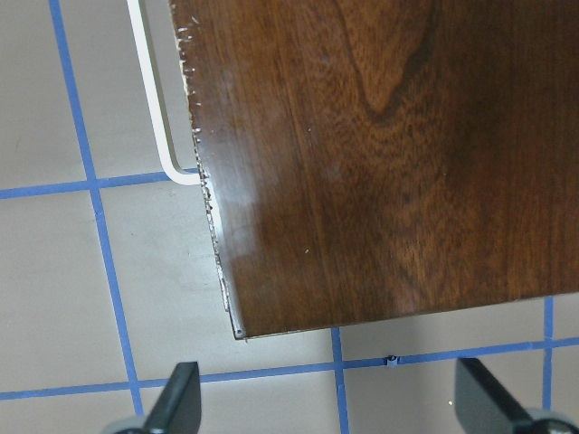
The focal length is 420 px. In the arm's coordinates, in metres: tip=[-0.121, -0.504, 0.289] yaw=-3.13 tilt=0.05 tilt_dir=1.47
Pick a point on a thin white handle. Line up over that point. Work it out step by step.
Thin white handle: at (169, 158)
Where the gripper would land: (315, 294)
Error right in the picture ≈ -0.094 m
Error up in the picture ≈ 0.079 m
Picture right, in the arm's axes = (cos(yaw), sin(yaw)) = (cos(-3.13), sin(-3.13)) = (-1.000, -0.012)
Picture up, in the arm's axes = (-sin(yaw), cos(yaw)) = (0.012, -1.000)
Move = error right · picture right + error up · picture up = -0.094 · (-1.000, -0.012) + 0.079 · (0.012, -1.000) = (0.095, -0.078) m
Target = tip + move = (-0.121, -0.504) + (0.095, -0.078) = (-0.026, -0.582) m
Length of the move = √(0.095² + (-0.078)²) = 0.123 m
Lined up to begin with (within 0.02 m)? 0.123 ≥ 0.02, so no
